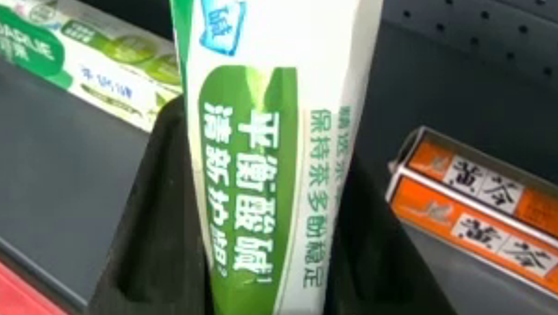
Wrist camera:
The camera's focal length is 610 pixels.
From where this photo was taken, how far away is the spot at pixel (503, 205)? ~0.326 meters
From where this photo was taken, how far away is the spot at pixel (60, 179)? ~0.390 meters
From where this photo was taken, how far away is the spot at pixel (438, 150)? ~0.342 meters
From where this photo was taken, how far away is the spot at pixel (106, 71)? ~0.378 meters
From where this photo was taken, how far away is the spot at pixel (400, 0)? ~0.447 meters
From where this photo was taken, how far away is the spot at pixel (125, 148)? ~0.398 meters
